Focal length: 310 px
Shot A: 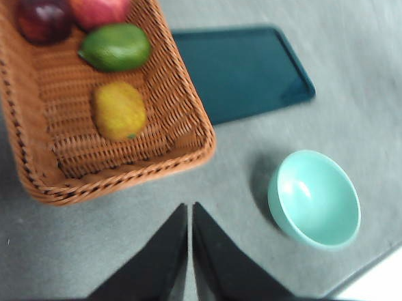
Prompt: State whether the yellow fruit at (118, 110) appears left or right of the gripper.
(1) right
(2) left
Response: 2

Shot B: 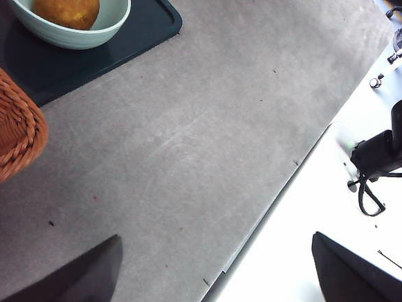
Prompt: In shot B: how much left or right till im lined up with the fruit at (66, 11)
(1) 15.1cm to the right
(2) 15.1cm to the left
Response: 2

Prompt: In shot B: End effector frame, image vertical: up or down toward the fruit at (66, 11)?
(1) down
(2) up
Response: 2

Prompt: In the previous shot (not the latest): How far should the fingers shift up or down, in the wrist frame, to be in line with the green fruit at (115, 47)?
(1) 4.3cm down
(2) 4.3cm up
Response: 2

